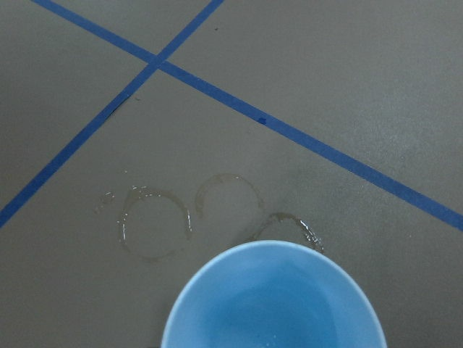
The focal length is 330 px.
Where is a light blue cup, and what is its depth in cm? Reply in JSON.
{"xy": [265, 293], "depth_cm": 18.3}
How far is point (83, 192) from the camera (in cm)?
23.3
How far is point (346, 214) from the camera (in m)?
0.217
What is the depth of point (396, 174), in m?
0.227
